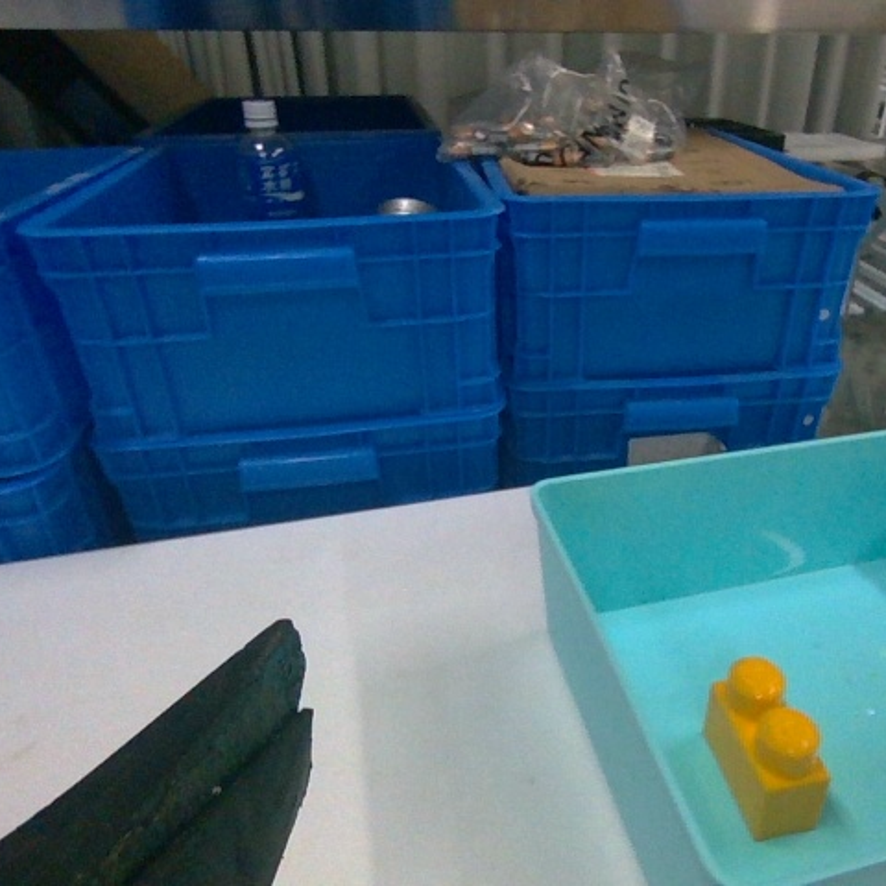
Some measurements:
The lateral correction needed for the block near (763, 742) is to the right.
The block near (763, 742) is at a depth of 31.5 centimetres.
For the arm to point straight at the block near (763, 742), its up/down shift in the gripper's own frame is 19.2 centimetres down.
